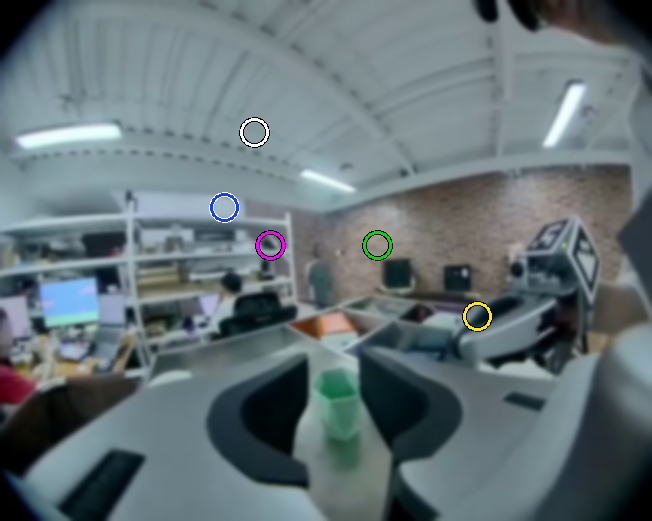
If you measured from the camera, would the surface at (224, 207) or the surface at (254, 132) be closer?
surface at (254, 132)
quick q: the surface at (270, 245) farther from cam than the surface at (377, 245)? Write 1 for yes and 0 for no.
0
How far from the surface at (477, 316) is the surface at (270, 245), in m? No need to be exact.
2.6
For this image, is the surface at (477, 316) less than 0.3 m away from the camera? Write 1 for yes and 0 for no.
1
